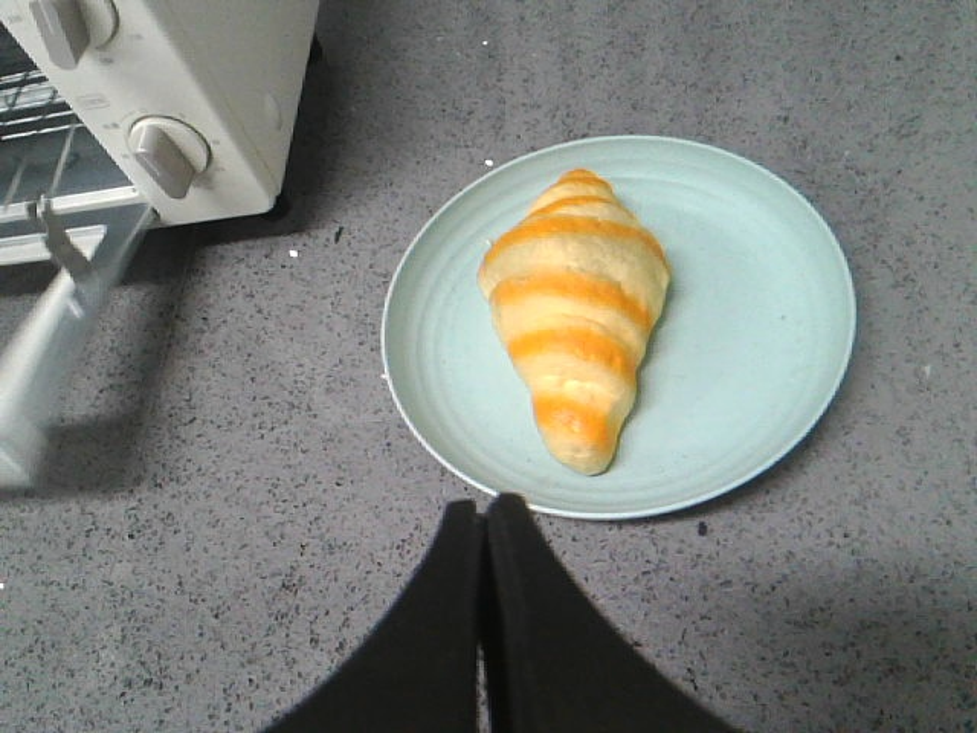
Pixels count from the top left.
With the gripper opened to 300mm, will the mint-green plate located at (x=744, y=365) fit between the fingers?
Yes
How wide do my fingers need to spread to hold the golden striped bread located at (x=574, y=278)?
Close to 7.3cm.
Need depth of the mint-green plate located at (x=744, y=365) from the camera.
About 31.9cm from the camera.
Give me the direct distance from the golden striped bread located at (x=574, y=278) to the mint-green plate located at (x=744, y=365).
8.2cm
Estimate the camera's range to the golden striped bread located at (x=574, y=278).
I'd say 30.8cm.
